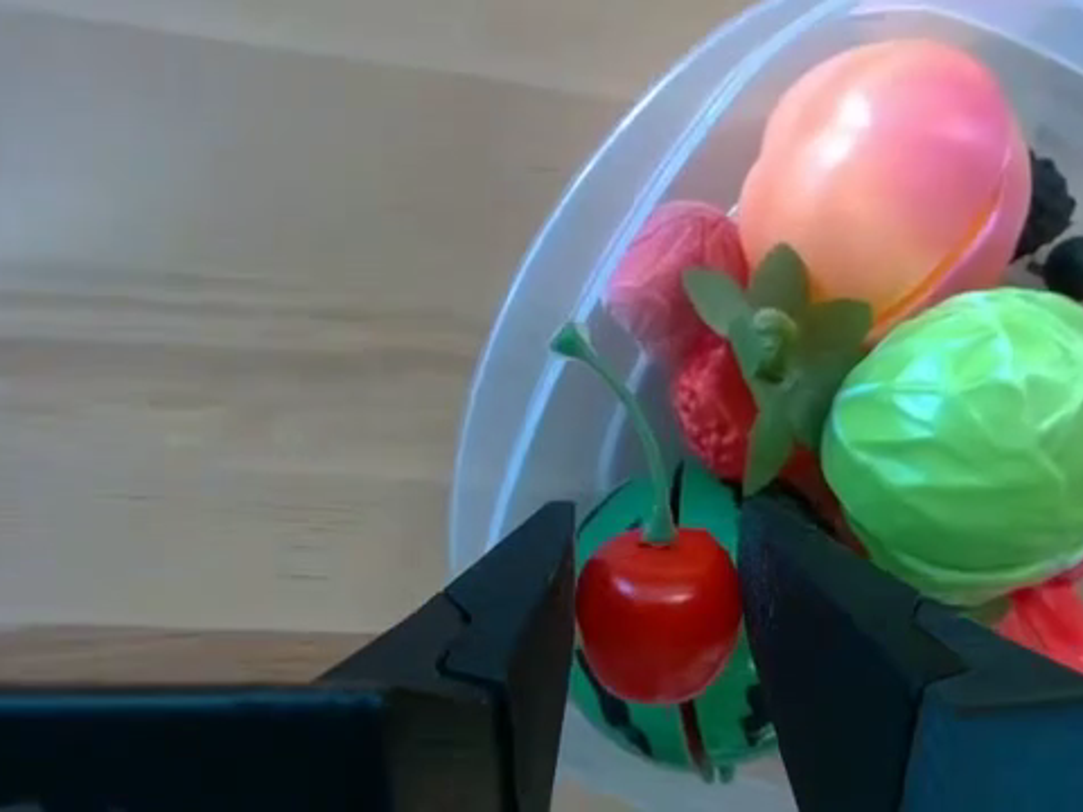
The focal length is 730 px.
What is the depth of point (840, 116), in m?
0.120
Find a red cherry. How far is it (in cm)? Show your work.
Location: (659, 598)
Opposite edges: (658, 544), (658, 702)
Span in pixels = 702 − 544 = 158 px
Physical span ≈ 2.1 cm
Depth = focal length × physical span ÷ span in pixels = 730 × 2.1 ÷ 158 = 9.7 cm
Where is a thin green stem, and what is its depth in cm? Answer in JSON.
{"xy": [659, 537], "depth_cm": 10.2}
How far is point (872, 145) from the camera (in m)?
0.118
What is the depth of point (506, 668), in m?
0.061
